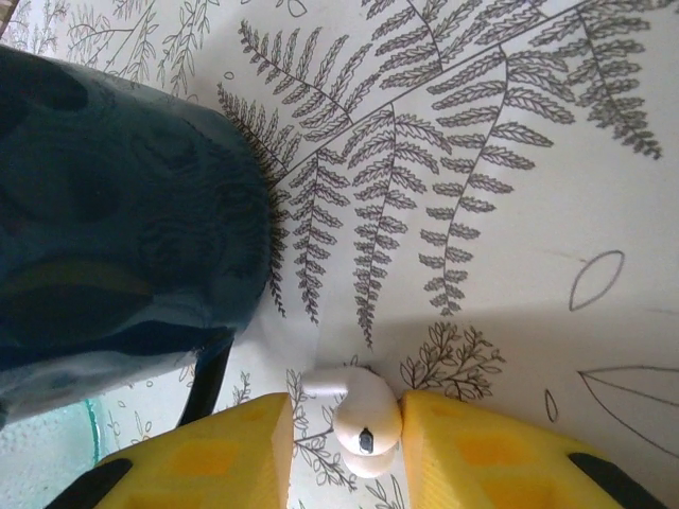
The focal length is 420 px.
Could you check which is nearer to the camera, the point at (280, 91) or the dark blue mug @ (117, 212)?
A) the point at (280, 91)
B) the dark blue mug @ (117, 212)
B
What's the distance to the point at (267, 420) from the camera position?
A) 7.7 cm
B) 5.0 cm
A
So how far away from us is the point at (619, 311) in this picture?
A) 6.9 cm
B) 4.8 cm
A
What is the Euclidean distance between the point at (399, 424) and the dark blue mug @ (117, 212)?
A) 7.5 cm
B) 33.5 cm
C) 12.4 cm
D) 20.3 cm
A
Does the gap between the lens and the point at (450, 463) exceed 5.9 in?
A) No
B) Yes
A
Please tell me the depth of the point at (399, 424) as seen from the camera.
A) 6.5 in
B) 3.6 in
B
